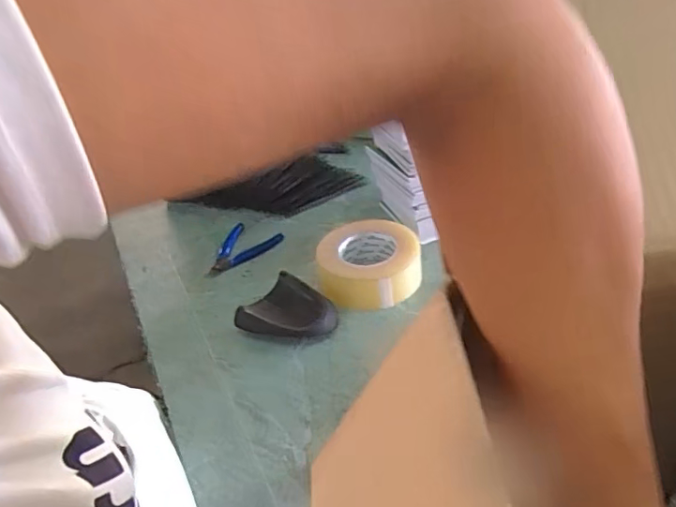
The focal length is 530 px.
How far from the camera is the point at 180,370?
62.3 centimetres

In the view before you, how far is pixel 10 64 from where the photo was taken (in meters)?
0.104

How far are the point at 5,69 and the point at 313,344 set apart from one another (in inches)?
21.58

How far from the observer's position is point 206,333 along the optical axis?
0.671m

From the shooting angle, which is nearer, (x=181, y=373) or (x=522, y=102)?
(x=522, y=102)

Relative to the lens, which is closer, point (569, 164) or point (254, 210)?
point (569, 164)

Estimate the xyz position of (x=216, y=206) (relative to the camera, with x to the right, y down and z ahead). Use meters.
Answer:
(-0.212, -0.082, 0.939)

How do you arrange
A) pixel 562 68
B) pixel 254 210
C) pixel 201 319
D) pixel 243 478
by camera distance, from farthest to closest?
pixel 254 210 > pixel 201 319 > pixel 243 478 > pixel 562 68

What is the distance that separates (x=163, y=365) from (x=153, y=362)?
17 mm

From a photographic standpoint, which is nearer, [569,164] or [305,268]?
[569,164]

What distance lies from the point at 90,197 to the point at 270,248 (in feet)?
2.185

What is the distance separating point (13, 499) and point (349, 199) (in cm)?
74.8

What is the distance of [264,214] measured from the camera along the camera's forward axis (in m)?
0.918

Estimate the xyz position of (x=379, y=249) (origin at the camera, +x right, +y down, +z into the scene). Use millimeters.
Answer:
(58, -5, 726)

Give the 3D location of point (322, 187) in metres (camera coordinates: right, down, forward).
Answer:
(-0.027, -0.114, 0.919)

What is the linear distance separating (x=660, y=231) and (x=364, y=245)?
511 mm

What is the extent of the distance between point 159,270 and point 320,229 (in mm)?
249

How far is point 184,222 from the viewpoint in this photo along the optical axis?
91.9 centimetres

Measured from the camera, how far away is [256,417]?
1.805 feet

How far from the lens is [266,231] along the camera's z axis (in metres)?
0.859

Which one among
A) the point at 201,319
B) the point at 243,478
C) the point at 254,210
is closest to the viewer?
the point at 243,478

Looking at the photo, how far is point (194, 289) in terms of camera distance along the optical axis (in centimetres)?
75.4

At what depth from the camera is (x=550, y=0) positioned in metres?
0.153
